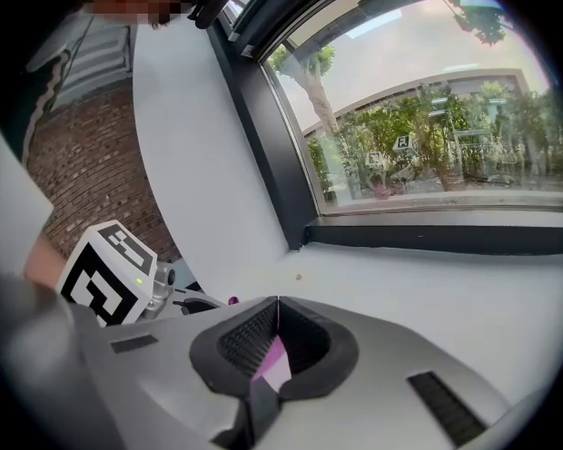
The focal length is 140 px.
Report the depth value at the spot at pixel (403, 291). Approximately 14.8cm
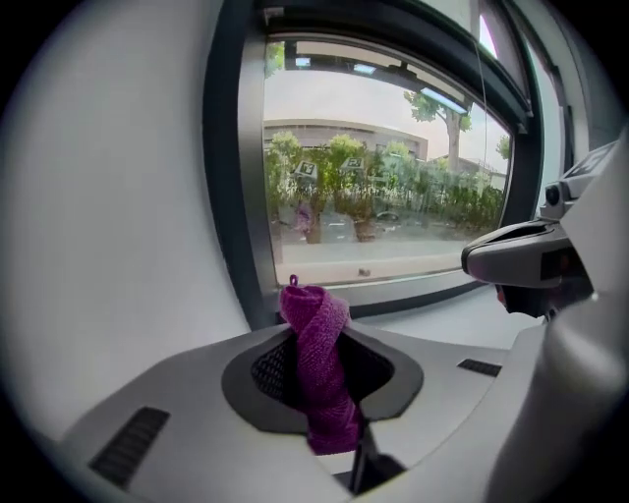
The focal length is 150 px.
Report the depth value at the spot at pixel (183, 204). Approximately 10.8cm
